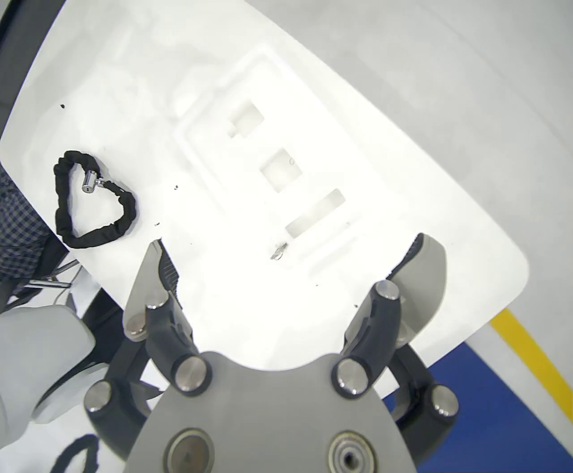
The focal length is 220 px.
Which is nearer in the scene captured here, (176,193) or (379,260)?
(379,260)

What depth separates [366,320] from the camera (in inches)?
2.88

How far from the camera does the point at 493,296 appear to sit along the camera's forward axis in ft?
1.03

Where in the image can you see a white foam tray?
(211, 147)

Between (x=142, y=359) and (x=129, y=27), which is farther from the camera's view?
(x=129, y=27)

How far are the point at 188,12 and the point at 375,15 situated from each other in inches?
26.07

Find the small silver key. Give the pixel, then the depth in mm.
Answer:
[279,253], 338 mm

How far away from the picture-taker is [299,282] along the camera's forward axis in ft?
1.23

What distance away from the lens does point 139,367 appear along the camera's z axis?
78 mm

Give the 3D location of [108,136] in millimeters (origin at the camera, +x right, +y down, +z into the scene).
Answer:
(-327, -175, 393)

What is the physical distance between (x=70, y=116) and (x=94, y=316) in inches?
29.10

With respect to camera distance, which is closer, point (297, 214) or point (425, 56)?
point (297, 214)

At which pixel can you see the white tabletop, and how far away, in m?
(133,66), 0.364 m

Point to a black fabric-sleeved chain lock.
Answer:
(96, 236)

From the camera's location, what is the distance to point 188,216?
15.40 inches

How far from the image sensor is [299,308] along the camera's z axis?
38.2cm

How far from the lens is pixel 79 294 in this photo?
2.604ft

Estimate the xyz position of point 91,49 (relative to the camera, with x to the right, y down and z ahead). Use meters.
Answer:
(-0.365, -0.347, 0.373)

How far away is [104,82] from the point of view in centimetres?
37.8

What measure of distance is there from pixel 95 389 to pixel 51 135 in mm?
601

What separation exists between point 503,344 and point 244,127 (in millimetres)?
715
